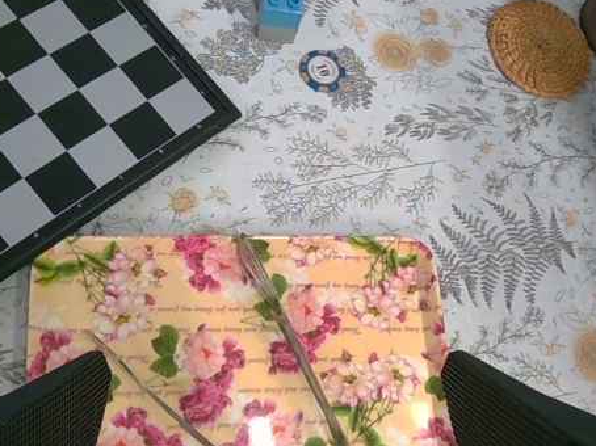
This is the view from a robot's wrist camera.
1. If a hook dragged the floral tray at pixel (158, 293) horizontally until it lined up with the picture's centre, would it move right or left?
right
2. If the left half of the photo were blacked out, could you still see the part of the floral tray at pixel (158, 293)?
no
